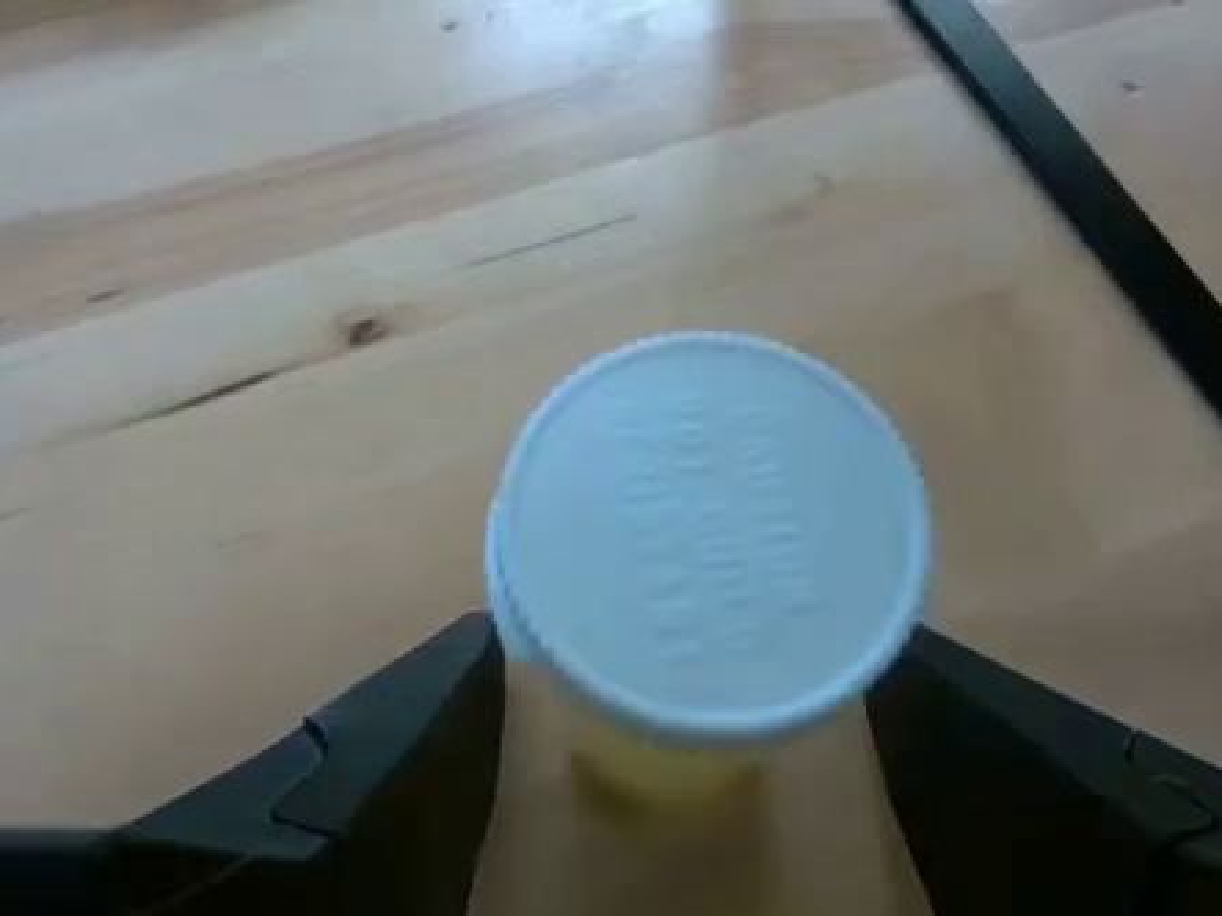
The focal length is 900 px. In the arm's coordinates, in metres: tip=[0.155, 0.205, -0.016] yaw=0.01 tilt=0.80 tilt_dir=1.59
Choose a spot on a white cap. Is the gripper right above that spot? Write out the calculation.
White cap: at (710, 542)
Spot straight below the gripper: (704, 660)
Gap right in the image ≈ -0.002 m
Gap up in the image ≈ 0.000 m
Image right, in the arm's axes = (cos(yaw), sin(yaw)) = (cos(0.01), sin(0.01)) = (1.000, 0.010)
Image up, in the arm's axes = (-sin(yaw), cos(yaw)) = (-0.010, 1.000)
Move = gap right * image right + gap up * image up = -0.002 * (1.000, 0.010) + 0.000 * (-0.010, 1.000) = (-0.002, 0.000) m
Goal = tip + move = (0.155, 0.205) + (-0.002, 0.000) = (0.153, 0.205) m
Length of the move = sqrt((-0.002)^2 + 0.000^2) = 0.002 m
Lined up (within 0.02 m)? 0.002 < 0.02, so yes
